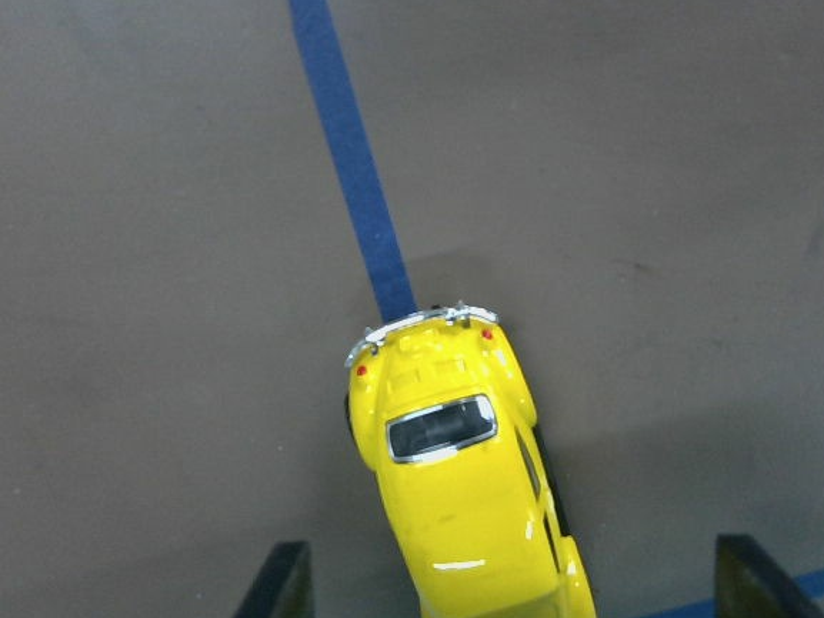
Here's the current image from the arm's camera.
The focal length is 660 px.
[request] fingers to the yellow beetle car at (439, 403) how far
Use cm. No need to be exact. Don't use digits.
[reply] Four centimetres.
